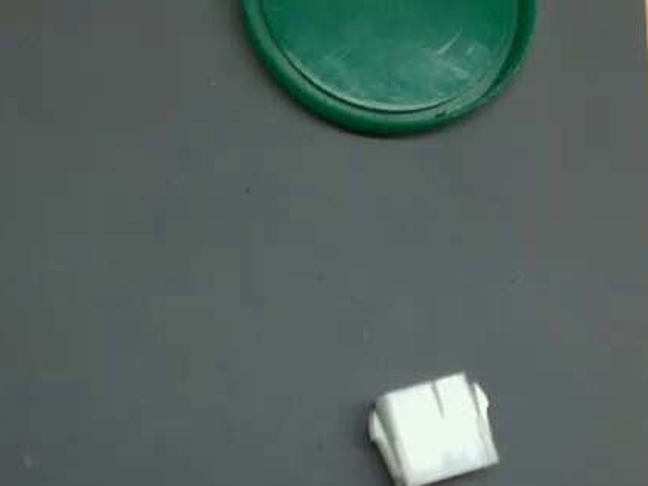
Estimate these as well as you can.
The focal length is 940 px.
- nearest pick (the white terminal, the green lid): the white terminal
- the white terminal aperture needed: 3 cm
